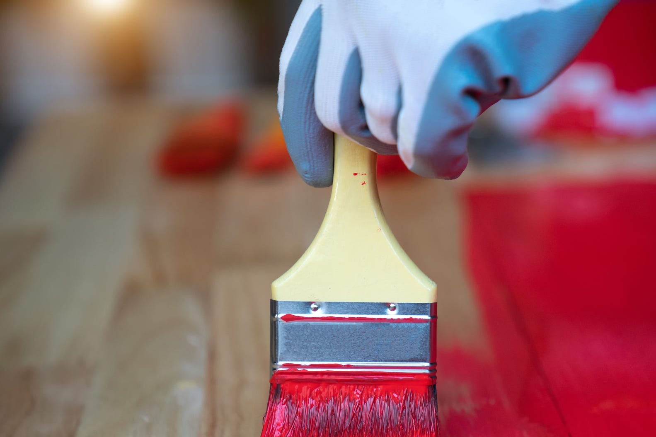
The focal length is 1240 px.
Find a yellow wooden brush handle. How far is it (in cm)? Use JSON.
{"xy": [354, 245], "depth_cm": 57.0}
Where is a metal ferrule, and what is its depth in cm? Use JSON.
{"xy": [354, 336], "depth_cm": 57.3}
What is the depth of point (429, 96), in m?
0.512
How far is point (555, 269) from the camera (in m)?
0.780
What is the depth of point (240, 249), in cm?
83.8
